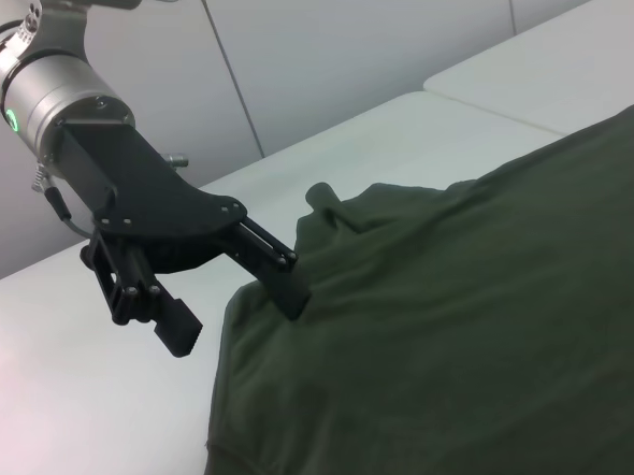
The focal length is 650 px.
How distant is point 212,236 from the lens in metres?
0.325

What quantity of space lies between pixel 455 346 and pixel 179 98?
20.56 inches

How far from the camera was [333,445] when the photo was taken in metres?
0.377

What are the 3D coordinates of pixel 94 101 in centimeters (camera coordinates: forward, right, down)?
(36.1, -12.2, -7.4)

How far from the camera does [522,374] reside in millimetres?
379

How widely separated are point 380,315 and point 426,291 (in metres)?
0.038

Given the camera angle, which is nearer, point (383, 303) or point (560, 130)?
point (383, 303)

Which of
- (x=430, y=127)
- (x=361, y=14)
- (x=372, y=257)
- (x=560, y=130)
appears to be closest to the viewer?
(x=372, y=257)

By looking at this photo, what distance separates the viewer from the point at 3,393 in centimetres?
52.9

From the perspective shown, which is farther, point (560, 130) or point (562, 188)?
point (560, 130)

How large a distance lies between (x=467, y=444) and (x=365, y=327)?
0.412 ft

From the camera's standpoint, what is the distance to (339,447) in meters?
0.375

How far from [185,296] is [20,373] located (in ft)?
0.477

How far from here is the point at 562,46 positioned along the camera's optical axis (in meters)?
0.787

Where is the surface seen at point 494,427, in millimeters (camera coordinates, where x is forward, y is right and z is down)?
(354, 97, 103)

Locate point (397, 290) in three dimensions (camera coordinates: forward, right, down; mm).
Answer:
(480, 59, 39)

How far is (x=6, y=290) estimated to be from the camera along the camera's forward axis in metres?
0.690

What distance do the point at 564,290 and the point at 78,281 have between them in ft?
1.525

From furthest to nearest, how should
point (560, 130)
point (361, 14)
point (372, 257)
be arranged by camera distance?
point (361, 14), point (560, 130), point (372, 257)

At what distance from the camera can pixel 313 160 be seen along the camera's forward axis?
2.424 ft

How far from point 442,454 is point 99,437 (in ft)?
0.774

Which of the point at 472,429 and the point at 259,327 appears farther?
the point at 259,327

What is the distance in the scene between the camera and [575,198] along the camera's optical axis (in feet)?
1.670
